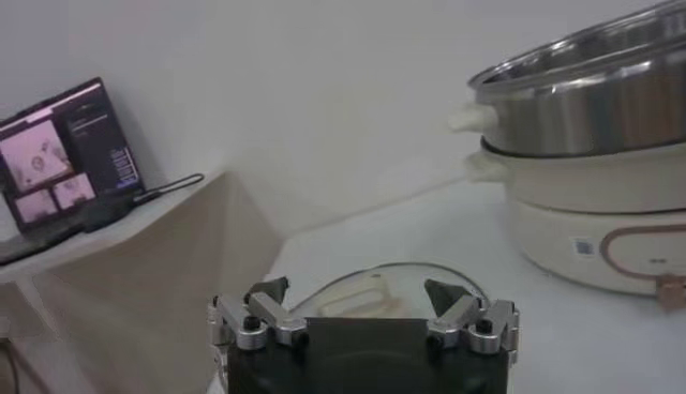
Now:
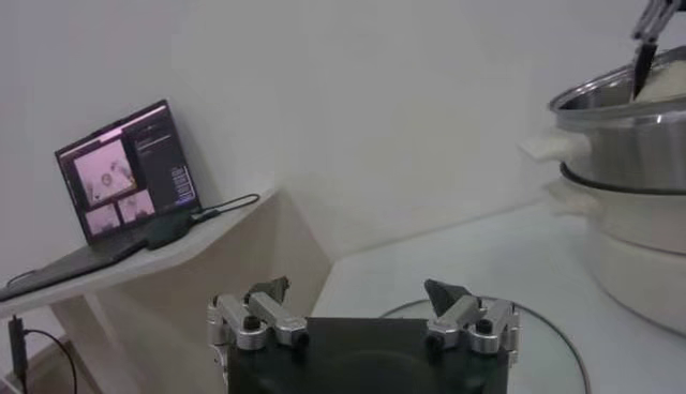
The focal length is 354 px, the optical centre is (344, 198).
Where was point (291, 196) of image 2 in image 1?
[239, 176]
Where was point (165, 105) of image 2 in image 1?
[100, 83]
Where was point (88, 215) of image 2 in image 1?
[19, 202]
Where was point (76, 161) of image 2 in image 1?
[1, 144]
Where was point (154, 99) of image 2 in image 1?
[86, 78]
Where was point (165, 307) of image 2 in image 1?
[113, 295]
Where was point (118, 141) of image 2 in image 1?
[48, 122]
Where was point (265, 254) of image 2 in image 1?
[215, 235]
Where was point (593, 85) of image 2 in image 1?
[509, 64]
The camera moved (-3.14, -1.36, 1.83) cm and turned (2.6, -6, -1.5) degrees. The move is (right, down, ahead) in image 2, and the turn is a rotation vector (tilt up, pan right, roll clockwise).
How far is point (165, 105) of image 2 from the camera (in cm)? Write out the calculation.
Match in image 1: (100, 83)
Lens distortion: small
With the camera's turn undone = (100, 83) rotated by (-2.6, 6, 1.5) degrees = (157, 102)
Shift in x = 157 - 165 = -8 px, too small to triangulate
Estimated depth ~ 79.2 cm
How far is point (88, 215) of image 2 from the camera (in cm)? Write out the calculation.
Match in image 1: (19, 202)
Lens distortion: small
With the camera's turn undone = (19, 202) rotated by (-2.6, 6, 1.5) degrees = (81, 210)
Shift in x = 81 - 88 = -7 px, too small to triangulate
Estimated depth ~ 90.4 cm
